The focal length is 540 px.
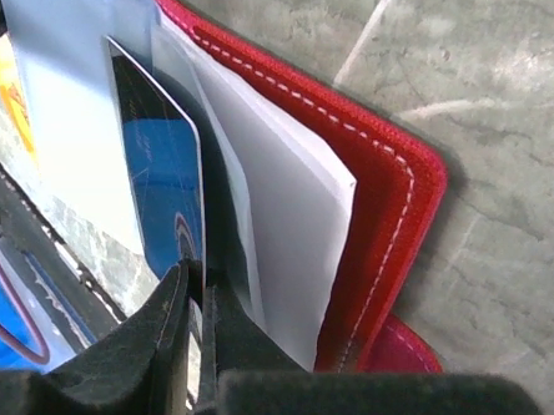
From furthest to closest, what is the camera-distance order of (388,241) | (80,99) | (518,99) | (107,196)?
(107,196)
(80,99)
(388,241)
(518,99)

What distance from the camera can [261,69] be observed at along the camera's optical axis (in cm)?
10.5

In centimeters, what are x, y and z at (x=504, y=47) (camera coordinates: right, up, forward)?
(2.9, 2.1, 7.3)

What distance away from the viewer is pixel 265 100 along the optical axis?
10.5 cm

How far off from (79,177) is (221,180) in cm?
8.5

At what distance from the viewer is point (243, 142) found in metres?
0.113

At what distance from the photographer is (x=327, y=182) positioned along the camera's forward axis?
9.8 cm

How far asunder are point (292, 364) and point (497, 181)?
0.041 m

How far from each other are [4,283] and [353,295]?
0.468 meters

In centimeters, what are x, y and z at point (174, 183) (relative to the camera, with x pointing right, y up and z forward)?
(-2.7, 0.6, 13.9)

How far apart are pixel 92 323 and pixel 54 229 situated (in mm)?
61

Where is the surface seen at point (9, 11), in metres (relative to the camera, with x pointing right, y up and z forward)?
(-0.081, 0.060, 0.157)

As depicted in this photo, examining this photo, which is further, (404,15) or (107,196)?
(107,196)

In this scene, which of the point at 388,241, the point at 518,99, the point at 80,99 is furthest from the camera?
the point at 80,99

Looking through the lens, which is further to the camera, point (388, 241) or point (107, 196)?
point (107, 196)

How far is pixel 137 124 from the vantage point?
0.140 metres

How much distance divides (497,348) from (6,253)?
1.383ft

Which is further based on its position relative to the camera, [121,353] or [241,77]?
[241,77]

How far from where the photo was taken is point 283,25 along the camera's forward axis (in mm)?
100

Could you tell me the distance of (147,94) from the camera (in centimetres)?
12.9

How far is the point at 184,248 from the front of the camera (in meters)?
0.154

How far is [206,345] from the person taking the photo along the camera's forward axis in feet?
0.294

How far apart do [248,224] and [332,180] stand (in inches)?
1.15
